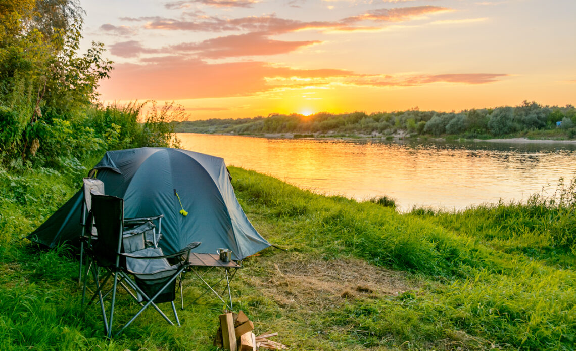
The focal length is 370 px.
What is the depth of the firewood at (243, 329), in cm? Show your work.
Opposite edges: (235, 333), (253, 323)
True size: about 16.6 cm
Size in pixels = sqrt((253 - 235)^2 + (333 - 323)^2) = 21 px
Distance from the camera = focal length * true size / size in pixels = 370 * 16.6 / 21 = 292.5 cm
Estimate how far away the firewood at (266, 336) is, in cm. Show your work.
Opposite edges: (255, 337), (278, 334)
True size: about 19.7 cm
Size in pixels = sqrt((278 - 255)^2 + (337 - 334)^2) = 23 px
Distance from the camera = focal length * true size / size in pixels = 370 * 19.7 / 23 = 316.9 cm
